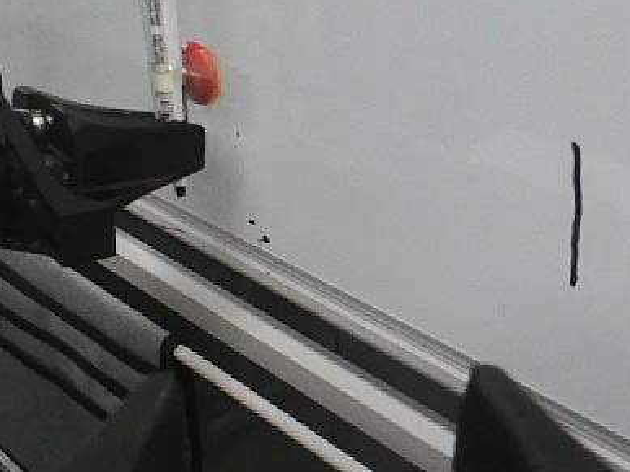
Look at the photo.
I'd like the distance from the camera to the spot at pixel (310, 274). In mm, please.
About 400 millimeters.
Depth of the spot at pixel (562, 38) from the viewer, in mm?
Roughly 267 millimeters from the viewpoint.
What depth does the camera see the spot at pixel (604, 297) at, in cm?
28.9 centimeters, roughly.
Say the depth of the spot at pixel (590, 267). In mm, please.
Roughly 289 millimeters.
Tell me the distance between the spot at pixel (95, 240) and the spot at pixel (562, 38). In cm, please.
~17.5 centimeters
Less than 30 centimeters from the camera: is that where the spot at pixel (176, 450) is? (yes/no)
yes
